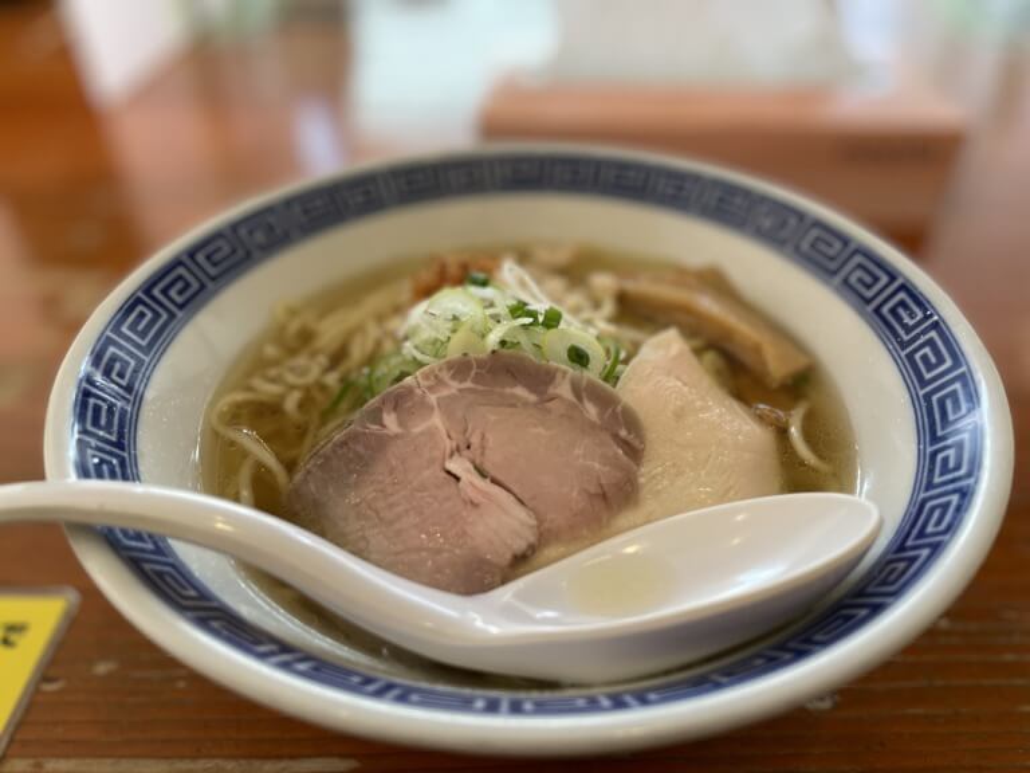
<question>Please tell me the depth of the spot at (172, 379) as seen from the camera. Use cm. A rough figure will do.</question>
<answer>27</answer>
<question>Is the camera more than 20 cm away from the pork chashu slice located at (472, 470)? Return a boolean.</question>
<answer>true</answer>
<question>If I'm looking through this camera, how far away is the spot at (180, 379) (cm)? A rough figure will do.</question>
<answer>27</answer>
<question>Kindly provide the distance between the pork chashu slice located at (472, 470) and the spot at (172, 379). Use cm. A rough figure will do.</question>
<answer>8</answer>
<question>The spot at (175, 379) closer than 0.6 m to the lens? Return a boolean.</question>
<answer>true</answer>
